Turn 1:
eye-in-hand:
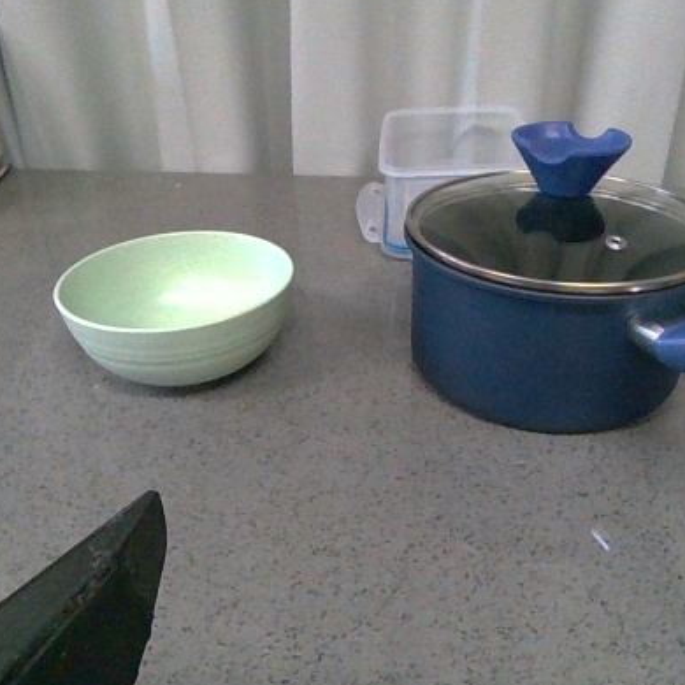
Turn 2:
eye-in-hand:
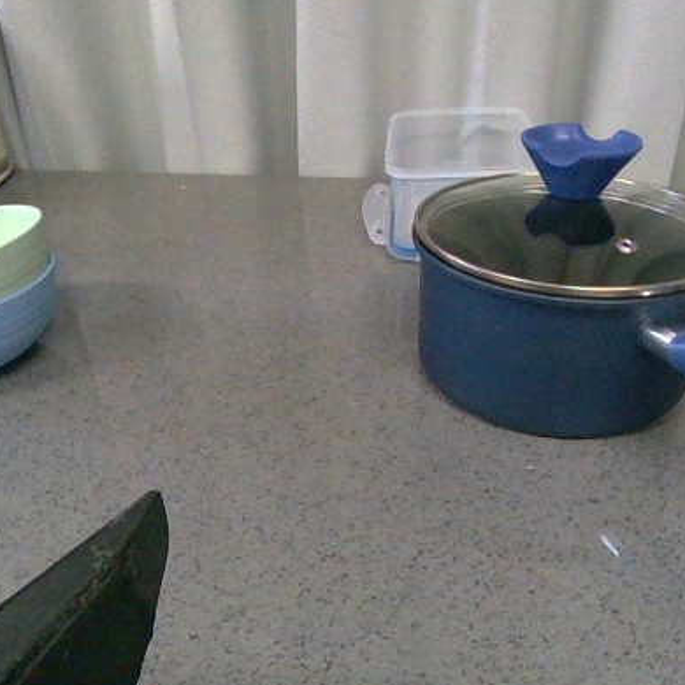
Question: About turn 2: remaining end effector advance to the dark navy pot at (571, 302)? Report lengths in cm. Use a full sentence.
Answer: Along where the gripper points, the separation between its tips and the dark navy pot at (571, 302) is 20 cm.

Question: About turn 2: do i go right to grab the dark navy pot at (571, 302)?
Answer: Yes.

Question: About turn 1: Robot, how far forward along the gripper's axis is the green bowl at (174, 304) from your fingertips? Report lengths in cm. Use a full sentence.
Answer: Projected onto the approach axis, the distance from the fingertips to the green bowl at (174, 304) comes to 33 cm.

